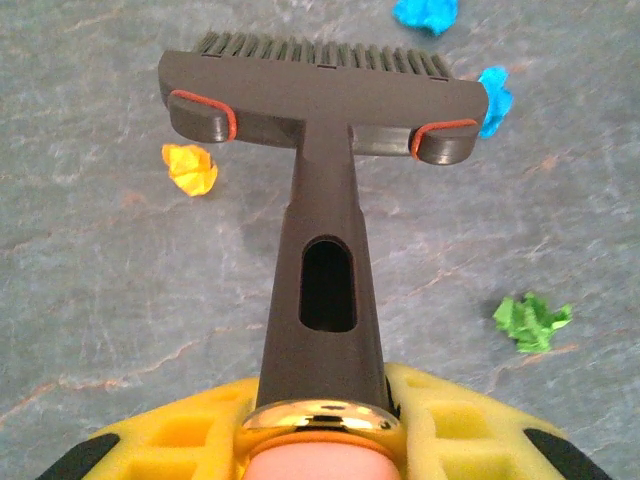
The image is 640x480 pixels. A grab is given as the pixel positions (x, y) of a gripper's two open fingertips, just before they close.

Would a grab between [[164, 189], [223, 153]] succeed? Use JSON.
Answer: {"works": true}

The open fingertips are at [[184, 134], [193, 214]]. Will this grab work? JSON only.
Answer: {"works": true}

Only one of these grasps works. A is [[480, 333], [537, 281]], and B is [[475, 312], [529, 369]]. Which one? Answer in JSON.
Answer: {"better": "A", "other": "slips"}

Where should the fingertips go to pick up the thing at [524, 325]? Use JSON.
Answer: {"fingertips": [[508, 347], [541, 295]]}

